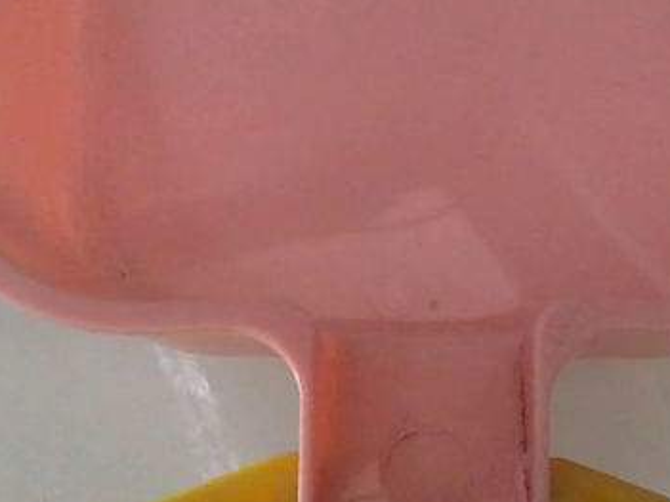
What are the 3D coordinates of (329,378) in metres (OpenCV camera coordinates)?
(0.000, 0.014, 0.081)

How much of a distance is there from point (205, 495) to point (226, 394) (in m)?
0.073

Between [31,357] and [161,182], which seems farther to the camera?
[31,357]

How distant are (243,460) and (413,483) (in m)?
0.085

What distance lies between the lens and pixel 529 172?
0.119 meters

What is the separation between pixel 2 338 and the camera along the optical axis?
172 millimetres

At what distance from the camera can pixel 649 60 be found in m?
0.121

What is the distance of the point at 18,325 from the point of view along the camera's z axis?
0.561 ft

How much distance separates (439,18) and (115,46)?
0.183 ft

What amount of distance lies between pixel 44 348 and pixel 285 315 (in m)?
0.105

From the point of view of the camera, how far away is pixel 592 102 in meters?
0.121

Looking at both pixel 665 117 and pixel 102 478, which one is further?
pixel 102 478

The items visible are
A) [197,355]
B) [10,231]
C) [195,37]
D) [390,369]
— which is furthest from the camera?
[197,355]

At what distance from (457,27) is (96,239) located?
0.069 m

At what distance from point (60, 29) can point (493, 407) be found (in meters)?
0.097

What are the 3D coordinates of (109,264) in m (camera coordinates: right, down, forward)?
(-0.035, 0.002, 0.122)

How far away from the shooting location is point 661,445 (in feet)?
0.442

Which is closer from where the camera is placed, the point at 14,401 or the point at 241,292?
the point at 241,292

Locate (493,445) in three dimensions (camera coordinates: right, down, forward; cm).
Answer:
(1.6, 2.0, 7.7)

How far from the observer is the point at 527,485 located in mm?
74

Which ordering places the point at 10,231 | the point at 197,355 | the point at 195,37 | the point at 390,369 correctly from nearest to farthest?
the point at 390,369, the point at 10,231, the point at 195,37, the point at 197,355

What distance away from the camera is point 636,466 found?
0.136m

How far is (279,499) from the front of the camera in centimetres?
8.3
